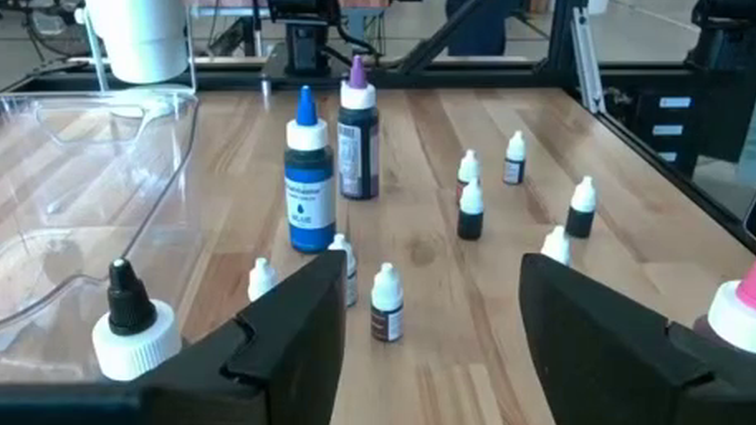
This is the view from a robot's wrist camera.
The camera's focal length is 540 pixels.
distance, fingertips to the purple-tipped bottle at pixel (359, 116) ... 33.6 cm
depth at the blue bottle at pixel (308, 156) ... 36.1 cm
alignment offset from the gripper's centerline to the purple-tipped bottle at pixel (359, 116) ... 3.9 cm to the left, 3.9 cm down
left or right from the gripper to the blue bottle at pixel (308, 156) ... Left
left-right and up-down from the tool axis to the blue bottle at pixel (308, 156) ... 6.9 cm to the left, 4.8 cm down
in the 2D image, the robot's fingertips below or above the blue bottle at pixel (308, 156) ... Below
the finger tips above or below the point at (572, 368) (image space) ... Above
